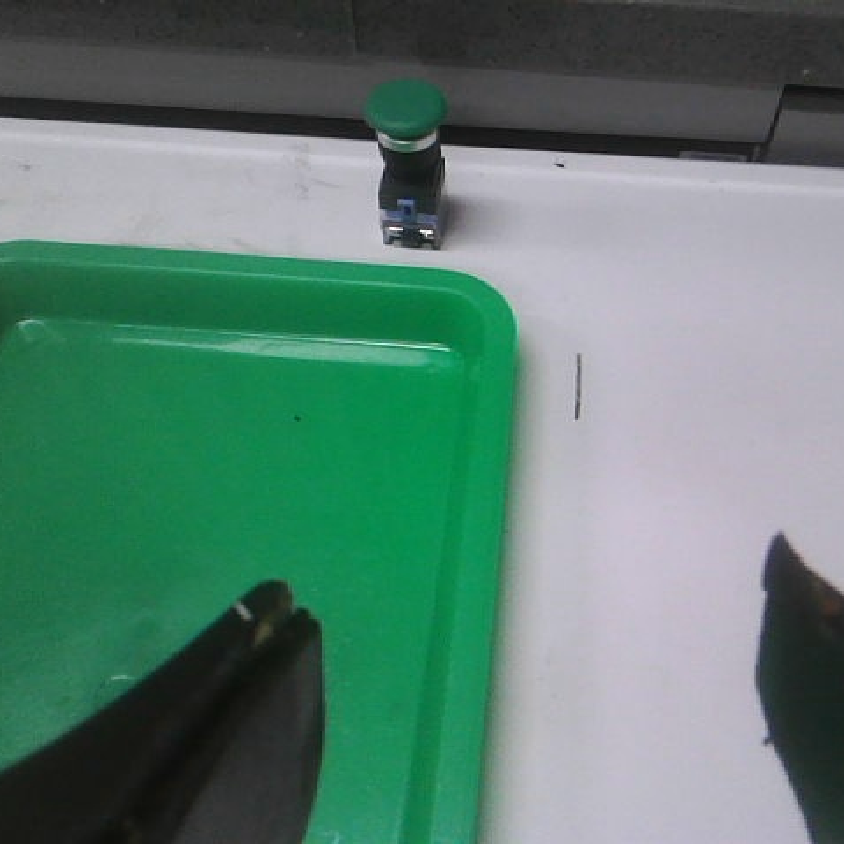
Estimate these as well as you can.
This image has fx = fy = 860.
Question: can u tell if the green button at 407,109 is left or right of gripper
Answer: left

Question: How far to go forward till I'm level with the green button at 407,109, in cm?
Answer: 31.9 centimeters

